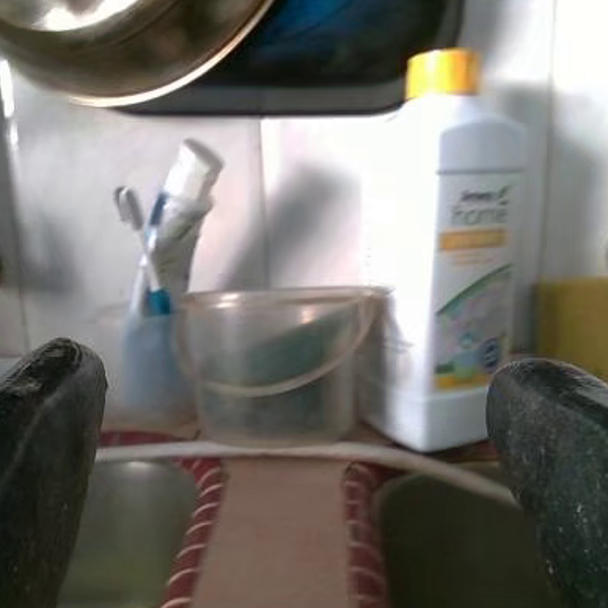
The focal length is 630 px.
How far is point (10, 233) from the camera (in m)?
0.48
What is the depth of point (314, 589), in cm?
25.9
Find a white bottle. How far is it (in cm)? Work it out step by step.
Position in the image: (442, 184)
Opposite edges: (421, 450), (454, 50)
Size in the image = sqrt((454 - 421)^2 + (450 - 50)^2) = 401 px
Real size: about 22.9 cm
Distance from the camera = focal length * real size / size in the image = 630 * 22.9 / 401 = 36.0 cm
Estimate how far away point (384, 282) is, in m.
0.39
